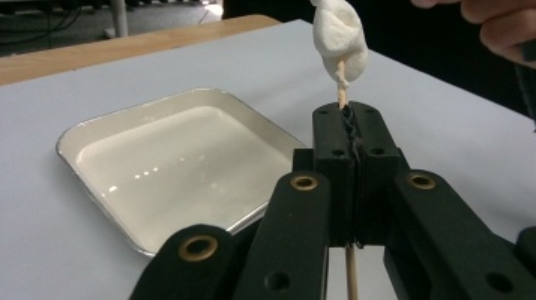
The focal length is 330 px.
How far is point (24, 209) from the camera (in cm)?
20.6
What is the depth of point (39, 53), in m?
0.391
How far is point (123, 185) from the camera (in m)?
0.235
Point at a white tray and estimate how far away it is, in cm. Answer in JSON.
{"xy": [180, 161], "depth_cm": 26.7}
